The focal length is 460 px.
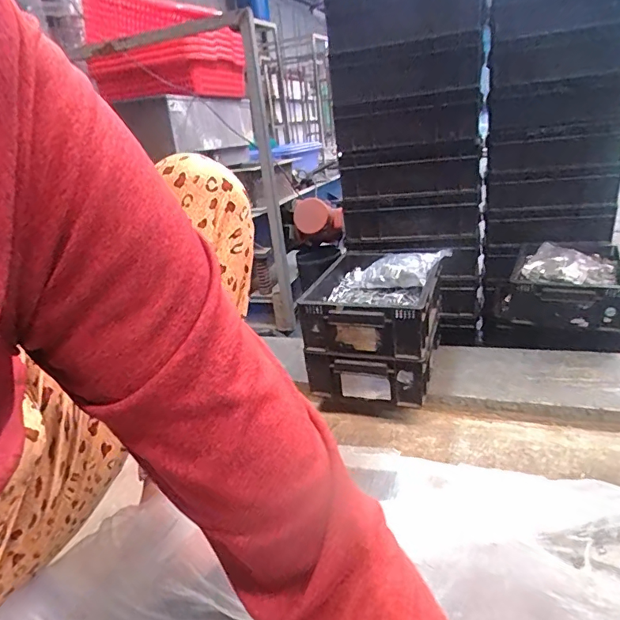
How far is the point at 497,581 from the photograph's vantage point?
18.49 inches

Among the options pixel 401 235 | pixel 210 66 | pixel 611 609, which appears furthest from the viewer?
pixel 210 66

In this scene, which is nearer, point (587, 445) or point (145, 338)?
point (145, 338)

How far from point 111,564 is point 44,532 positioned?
67 mm

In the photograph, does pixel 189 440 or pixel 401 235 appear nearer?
pixel 189 440

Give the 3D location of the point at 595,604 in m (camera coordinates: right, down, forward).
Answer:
(0.279, 0.288, 0.448)

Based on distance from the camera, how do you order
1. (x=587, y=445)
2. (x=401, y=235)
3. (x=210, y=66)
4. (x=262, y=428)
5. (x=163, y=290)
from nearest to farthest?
1. (x=163, y=290)
2. (x=262, y=428)
3. (x=587, y=445)
4. (x=401, y=235)
5. (x=210, y=66)

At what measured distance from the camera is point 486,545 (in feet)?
1.660

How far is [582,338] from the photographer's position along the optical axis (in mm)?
1063

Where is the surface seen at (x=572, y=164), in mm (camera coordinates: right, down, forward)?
(746, -415, 1303)

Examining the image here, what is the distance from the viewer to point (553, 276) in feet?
3.621

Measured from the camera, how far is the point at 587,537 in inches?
19.83

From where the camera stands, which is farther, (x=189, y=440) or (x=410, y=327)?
(x=410, y=327)

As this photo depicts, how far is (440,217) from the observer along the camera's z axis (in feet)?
3.655

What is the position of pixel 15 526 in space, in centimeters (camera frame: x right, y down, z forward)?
(-23.1, 17.0, 35.9)

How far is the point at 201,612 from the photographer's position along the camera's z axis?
1.433 feet

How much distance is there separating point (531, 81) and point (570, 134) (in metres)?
0.225

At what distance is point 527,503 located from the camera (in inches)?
21.11

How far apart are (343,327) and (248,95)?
122.9 centimetres

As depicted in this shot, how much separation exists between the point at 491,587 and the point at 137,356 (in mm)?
469

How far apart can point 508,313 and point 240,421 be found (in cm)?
117.3

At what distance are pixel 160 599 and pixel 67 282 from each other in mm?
386

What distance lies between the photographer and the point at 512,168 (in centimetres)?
135.4
